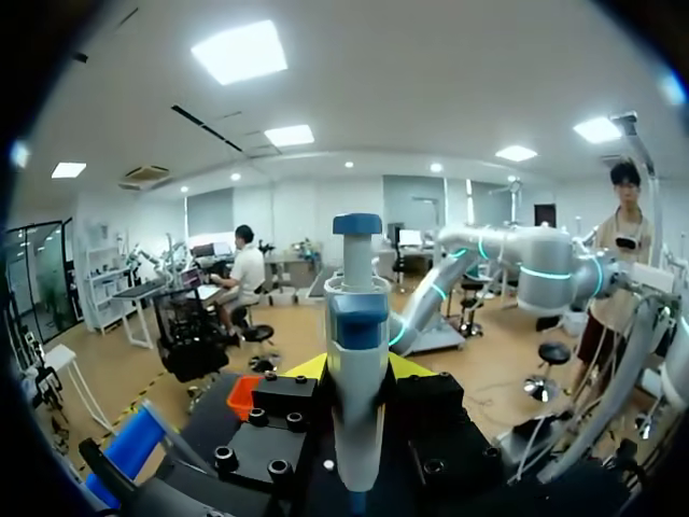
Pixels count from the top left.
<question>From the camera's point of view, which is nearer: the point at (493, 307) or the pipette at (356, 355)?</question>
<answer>That would be the pipette at (356, 355).</answer>
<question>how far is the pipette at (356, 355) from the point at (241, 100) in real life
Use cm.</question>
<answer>247.7 centimeters or so.</answer>
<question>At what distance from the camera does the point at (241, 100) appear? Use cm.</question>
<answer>Somewhere near 154.6 centimeters.</answer>
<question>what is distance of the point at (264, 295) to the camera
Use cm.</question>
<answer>Maybe 373.3 centimeters.</answer>
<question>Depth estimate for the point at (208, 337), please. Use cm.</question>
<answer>158.6 centimeters, roughly.</answer>
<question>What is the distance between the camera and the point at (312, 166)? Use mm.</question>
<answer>Depth: 4140 millimeters.</answer>
